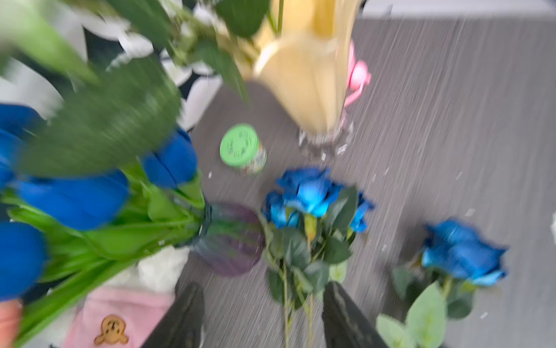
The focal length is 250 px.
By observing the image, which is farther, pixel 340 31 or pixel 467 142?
pixel 467 142

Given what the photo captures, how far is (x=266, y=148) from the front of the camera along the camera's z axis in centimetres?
43.8

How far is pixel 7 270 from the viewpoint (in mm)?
103

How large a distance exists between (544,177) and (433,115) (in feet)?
0.43

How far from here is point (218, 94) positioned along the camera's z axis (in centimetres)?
54.2

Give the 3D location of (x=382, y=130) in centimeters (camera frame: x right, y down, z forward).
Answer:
(15.7, -6.3, 38.2)

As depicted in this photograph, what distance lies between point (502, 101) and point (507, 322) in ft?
0.81

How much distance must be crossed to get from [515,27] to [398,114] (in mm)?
203

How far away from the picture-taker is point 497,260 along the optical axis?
24.2 centimetres

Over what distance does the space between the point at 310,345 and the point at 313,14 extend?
0.36 metres

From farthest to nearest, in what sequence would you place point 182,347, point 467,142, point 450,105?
point 450,105 > point 467,142 > point 182,347

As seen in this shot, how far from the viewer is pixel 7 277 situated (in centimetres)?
10.3

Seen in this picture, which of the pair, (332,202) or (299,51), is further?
(332,202)

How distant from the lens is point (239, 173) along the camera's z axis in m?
0.43

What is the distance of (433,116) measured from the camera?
0.36 metres

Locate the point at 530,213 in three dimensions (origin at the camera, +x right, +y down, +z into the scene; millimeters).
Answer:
(272, 39, 293)

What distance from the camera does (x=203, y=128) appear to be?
0.52 m
